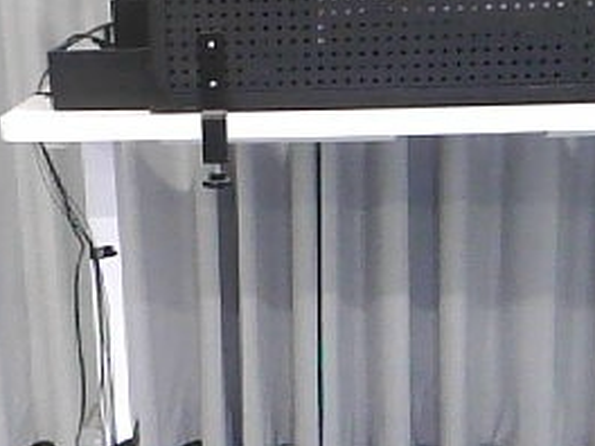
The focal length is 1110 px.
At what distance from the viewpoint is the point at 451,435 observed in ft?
7.03

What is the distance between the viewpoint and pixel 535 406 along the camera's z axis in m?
2.15

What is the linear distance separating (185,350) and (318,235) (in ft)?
1.18

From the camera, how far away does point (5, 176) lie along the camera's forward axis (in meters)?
2.10

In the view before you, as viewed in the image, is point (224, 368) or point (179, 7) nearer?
point (179, 7)

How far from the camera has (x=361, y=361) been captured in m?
2.14

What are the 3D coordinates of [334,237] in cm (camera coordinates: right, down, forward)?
(6.7, 2.8, 203.8)

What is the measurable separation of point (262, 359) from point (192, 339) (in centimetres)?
14.6

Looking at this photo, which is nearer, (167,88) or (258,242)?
(167,88)

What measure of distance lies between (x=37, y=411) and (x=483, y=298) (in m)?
0.92

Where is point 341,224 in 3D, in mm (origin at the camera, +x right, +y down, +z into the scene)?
(80, 3, 2042)

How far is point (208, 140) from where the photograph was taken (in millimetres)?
1281

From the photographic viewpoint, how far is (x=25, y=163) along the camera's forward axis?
6.828ft

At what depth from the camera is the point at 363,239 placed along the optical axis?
207.1cm

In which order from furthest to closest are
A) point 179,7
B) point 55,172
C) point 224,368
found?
1. point 224,368
2. point 55,172
3. point 179,7

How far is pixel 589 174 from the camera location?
6.751ft

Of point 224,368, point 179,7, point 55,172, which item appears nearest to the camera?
point 179,7

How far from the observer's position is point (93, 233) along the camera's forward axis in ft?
5.16

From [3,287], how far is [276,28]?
42.04 inches

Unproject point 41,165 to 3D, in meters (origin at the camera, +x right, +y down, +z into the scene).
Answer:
(-0.479, -0.107, 2.074)

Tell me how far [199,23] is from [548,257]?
101.9 cm

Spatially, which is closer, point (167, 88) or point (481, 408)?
point (167, 88)

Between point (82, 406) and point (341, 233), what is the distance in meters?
0.63
